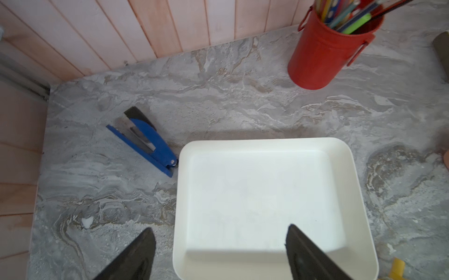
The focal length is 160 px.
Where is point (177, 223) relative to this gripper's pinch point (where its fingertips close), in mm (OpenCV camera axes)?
(-64, 60, 136)

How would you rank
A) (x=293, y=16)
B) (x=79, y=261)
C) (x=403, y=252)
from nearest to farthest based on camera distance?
(x=403, y=252) → (x=79, y=261) → (x=293, y=16)

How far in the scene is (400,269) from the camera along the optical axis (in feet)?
0.684

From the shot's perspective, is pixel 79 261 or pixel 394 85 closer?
pixel 79 261

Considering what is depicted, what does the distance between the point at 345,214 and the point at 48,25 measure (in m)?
0.591

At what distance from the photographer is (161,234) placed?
10.25 inches

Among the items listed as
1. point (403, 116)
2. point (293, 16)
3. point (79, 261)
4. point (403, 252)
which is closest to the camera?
point (403, 252)

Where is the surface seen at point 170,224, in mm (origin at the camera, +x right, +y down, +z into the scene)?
(-83, 127, 264)

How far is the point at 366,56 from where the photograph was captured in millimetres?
329

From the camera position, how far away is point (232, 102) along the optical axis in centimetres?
31.9

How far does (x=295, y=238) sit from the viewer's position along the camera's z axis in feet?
0.272

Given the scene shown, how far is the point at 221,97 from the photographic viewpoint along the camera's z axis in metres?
0.325

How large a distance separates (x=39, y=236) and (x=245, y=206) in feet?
1.191

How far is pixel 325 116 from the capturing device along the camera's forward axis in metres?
0.298

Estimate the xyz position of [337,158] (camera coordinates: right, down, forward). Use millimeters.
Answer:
(188, 22, 251)

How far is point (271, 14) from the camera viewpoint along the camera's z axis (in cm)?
35.5

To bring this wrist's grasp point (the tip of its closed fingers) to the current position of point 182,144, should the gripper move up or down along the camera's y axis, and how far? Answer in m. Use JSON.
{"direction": "up", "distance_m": 0.048}

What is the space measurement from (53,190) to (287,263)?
42.8 centimetres

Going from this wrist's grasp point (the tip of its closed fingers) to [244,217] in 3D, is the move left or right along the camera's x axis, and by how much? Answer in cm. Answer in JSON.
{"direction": "right", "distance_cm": 3.8}

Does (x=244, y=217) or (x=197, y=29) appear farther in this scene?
(x=197, y=29)

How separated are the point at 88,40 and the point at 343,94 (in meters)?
0.524

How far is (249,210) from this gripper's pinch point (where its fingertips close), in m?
0.177

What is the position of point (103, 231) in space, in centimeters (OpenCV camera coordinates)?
(-20.0, 14.0, 26.8)

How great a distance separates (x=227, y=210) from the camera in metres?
0.260

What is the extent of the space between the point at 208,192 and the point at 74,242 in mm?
242

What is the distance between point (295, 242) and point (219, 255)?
201mm
